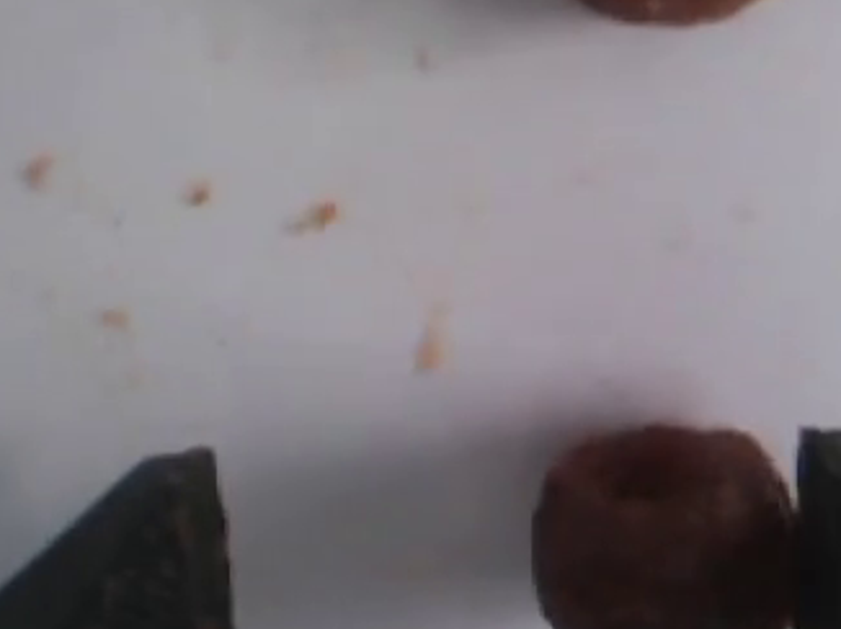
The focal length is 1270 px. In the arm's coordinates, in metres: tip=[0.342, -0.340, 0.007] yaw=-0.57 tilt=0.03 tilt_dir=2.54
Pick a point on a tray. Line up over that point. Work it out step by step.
Tray: pixel (310, 217)
Where the gripper would land: (506, 435)
Offset right in the picture ≈ -0.020 m
Offset up in the picture ≈ 0.024 m
Picture right, in the arm's axes = (cos(yaw), sin(yaw)) = (cos(-0.57), sin(-0.57)) = (0.842, -0.540)
Picture up, in the arm's axes = (-sin(yaw), cos(yaw)) = (0.540, 0.842)
Move = offset right · picture right + offset up · picture up = -0.020 · (0.842, -0.540) + 0.024 · (0.540, 0.842) = (-0.004, 0.031) m
New position = tip + move = (0.342, -0.340) + (-0.004, 0.031) = (0.338, -0.309) m
Length of the move = √((-0.004)² + 0.031²) = 0.031 m
Lined up already (within 0.02 m)? 0.031 ≥ 0.02, so no
